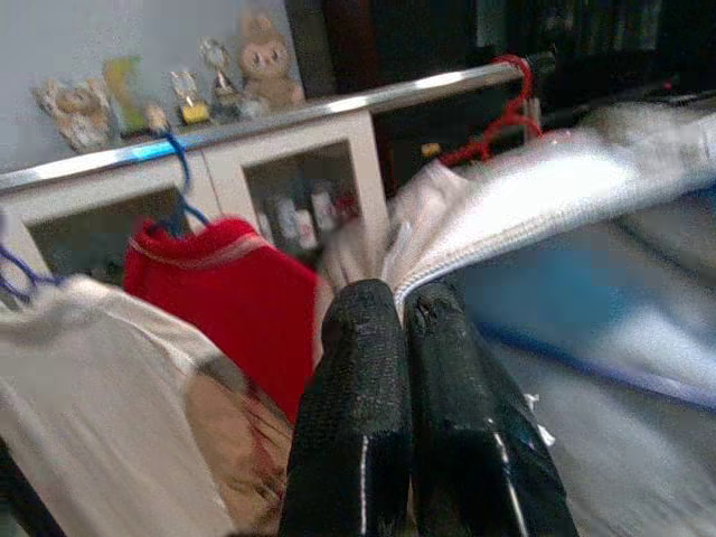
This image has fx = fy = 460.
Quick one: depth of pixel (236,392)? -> 37.3 cm.
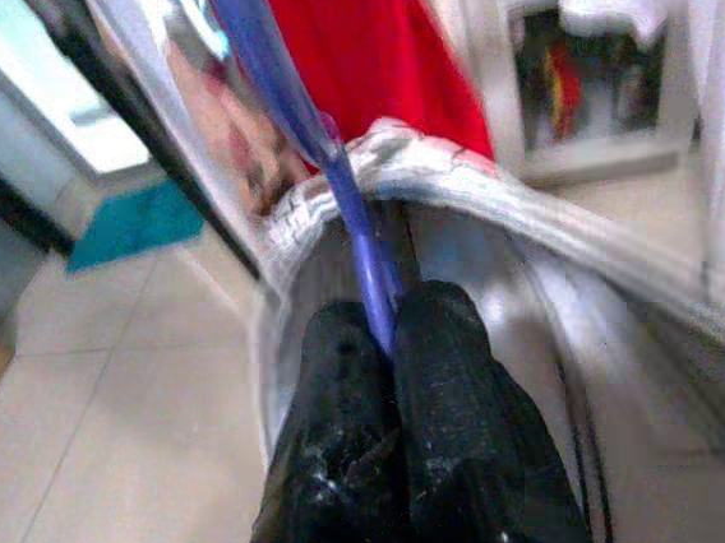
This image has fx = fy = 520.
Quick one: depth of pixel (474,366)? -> 6.6 cm.
